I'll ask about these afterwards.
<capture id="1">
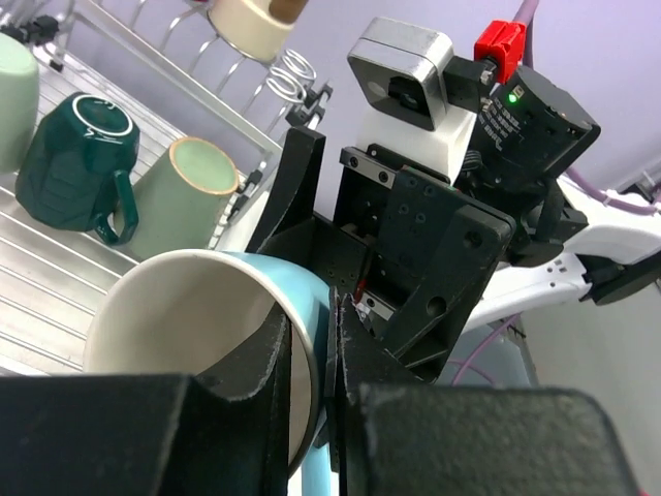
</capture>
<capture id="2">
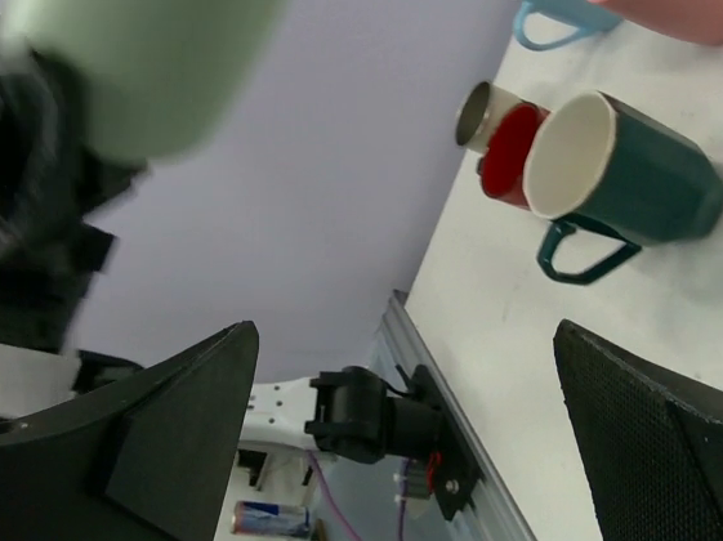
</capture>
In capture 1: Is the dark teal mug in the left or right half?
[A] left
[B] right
A
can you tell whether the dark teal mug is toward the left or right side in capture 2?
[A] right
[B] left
A
